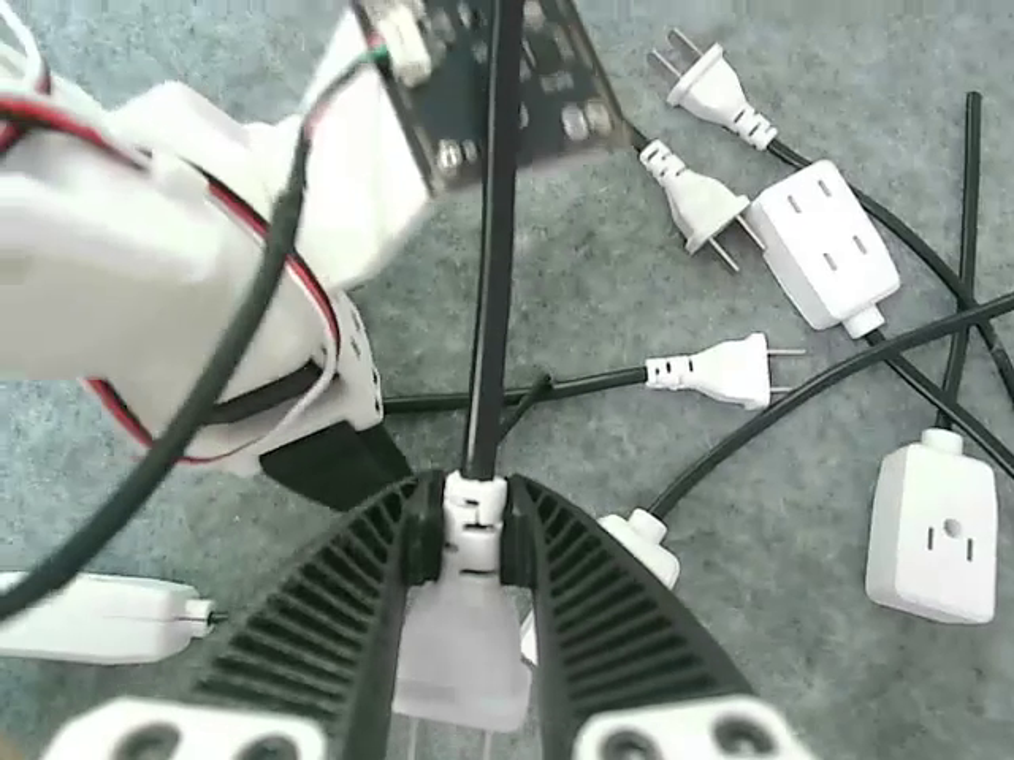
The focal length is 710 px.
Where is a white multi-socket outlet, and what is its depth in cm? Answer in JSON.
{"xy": [823, 238], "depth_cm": 23.0}
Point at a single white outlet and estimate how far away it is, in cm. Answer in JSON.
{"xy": [935, 531], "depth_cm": 21.3}
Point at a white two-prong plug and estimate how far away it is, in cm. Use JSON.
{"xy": [460, 632], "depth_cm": 12.7}
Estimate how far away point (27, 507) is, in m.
0.22
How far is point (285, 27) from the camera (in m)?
0.26
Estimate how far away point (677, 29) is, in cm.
26.7
